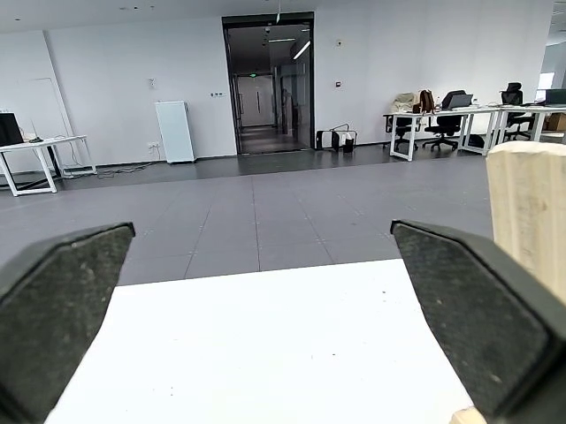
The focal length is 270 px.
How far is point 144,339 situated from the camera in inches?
13.73

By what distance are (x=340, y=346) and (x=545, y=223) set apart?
0.244 metres

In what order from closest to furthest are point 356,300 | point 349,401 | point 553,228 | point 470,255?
point 470,255, point 553,228, point 349,401, point 356,300

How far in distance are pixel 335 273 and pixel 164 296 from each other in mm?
287

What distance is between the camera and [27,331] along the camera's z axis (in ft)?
0.178

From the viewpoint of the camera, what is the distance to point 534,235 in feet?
0.481

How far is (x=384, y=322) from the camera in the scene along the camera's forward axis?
1.161ft

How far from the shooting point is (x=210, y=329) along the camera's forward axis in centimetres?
36.0

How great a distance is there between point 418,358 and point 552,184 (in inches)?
9.51

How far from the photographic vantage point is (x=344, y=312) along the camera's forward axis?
0.376 m

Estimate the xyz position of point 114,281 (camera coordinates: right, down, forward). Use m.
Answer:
(-0.054, 0.018, 0.087)

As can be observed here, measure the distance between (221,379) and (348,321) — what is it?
175 millimetres

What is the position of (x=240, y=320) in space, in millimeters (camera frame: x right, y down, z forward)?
(-59, 133, 374)

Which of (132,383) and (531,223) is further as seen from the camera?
(132,383)

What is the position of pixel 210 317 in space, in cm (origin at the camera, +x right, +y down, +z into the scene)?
(-10.3, 13.2, 38.1)

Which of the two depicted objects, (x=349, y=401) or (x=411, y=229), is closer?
(x=411, y=229)

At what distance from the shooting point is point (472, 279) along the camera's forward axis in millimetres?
61

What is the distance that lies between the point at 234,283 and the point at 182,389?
194 millimetres

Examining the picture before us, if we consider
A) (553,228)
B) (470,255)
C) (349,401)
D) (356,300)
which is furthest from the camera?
(356,300)

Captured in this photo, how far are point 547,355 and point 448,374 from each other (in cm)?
30.1

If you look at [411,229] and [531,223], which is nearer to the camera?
[411,229]

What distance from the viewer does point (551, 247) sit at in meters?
0.140

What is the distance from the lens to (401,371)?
28.7cm
